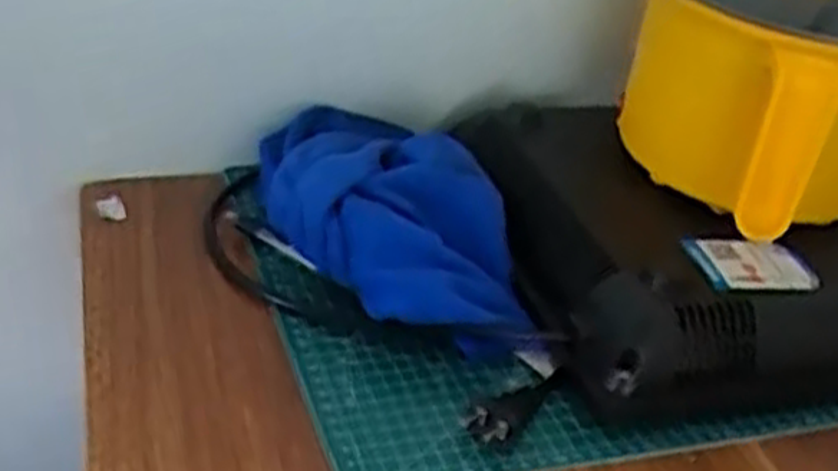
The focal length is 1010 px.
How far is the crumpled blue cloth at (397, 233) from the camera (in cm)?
62.7
